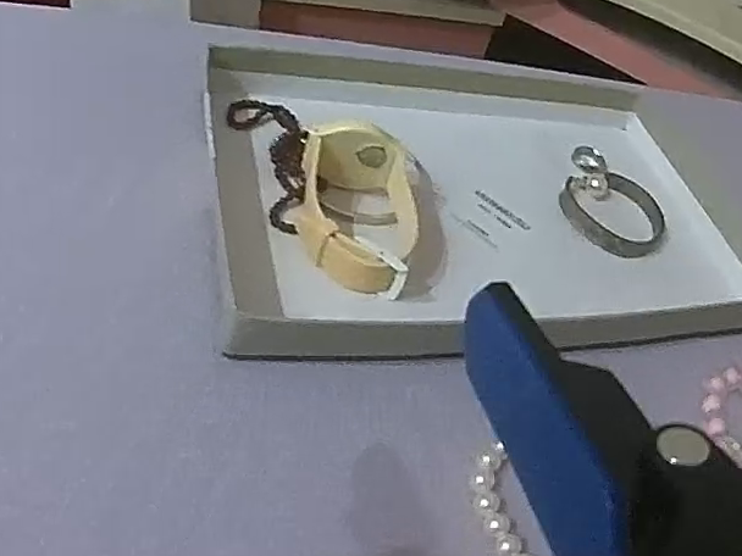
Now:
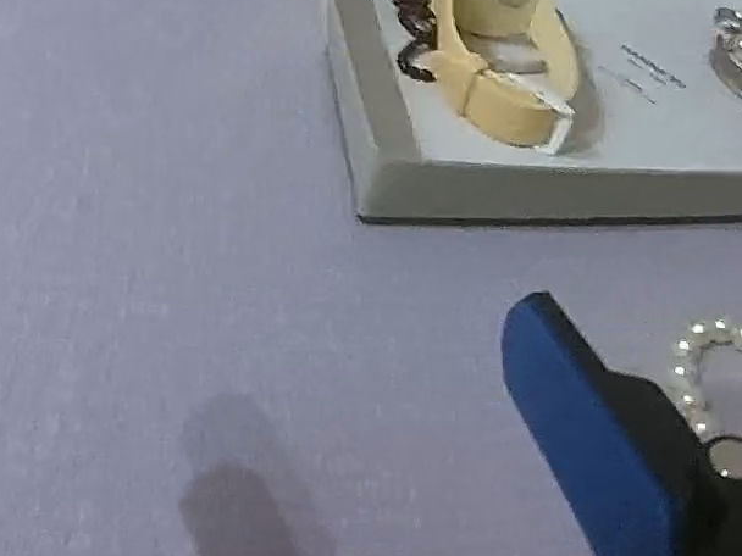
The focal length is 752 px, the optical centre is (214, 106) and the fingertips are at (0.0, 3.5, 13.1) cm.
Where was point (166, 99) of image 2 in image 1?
[74, 248]
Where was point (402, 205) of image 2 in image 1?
[259, 347]
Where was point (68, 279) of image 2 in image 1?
out of view
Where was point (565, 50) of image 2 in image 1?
[410, 208]
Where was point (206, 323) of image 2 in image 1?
[106, 438]
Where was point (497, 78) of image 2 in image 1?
[345, 240]
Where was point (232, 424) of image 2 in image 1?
[129, 516]
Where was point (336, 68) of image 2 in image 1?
[215, 222]
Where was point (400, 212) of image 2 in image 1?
[259, 352]
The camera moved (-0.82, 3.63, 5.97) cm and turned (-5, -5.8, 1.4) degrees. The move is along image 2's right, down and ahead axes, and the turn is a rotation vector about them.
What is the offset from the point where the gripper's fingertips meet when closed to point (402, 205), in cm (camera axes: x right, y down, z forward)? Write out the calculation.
Match in image 1: (259, 347)
Lens distortion: too large to triangulate
Depth by eye ≈ 21.0 cm
Right of the camera ≈ 5.4 cm
Down from the camera ≈ 2.9 cm
Offset = (right, down, depth) - fingertips = (5.4, 2.9, 21.0) - (0.0, 3.5, 13.1) = (5.4, -0.6, 7.9) cm
If I closed now, would that point be between the fingertips? no
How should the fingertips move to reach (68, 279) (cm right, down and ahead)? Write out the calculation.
Match in image 1: out of view, so can't triangulate
Depth by eye ≈ 19.4 cm
Right of the camera ≈ -3.9 cm
Down from the camera ≈ 4.6 cm
Offset = (right, down, depth) - fingertips = (-3.9, 4.6, 19.4) - (0.0, 3.5, 13.1) = (-3.9, 1.1, 6.3) cm
If I closed now, would that point be between the fingertips? no
